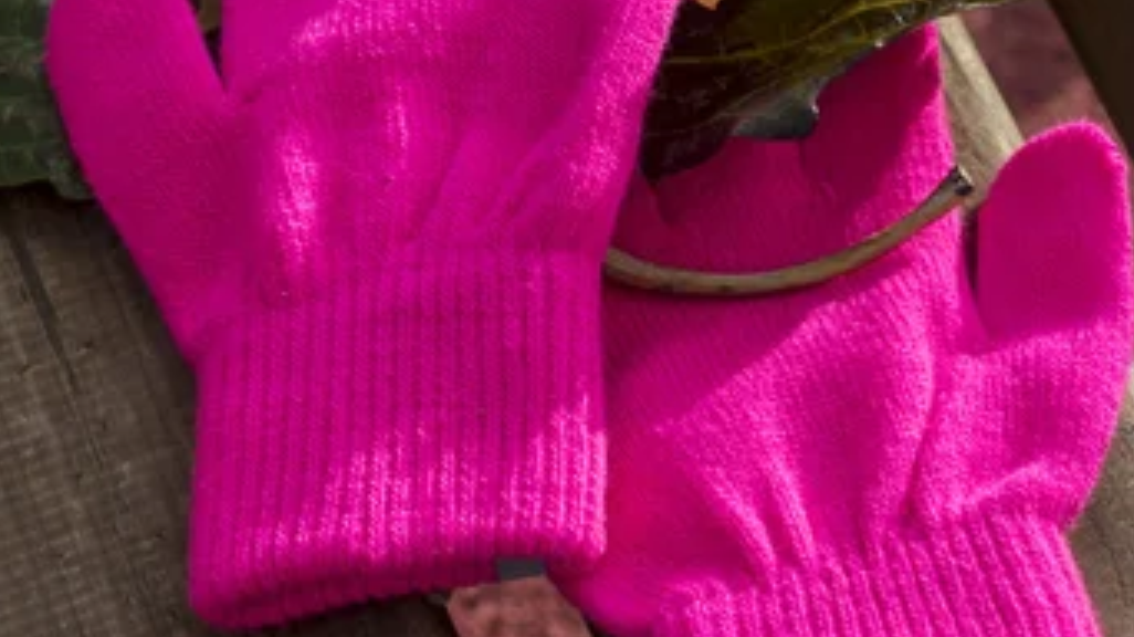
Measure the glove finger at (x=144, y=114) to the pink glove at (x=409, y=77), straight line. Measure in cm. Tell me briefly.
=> They're about 5.1 centimeters apart.
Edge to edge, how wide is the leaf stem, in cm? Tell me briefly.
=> Probably around 0.4 centimeters.
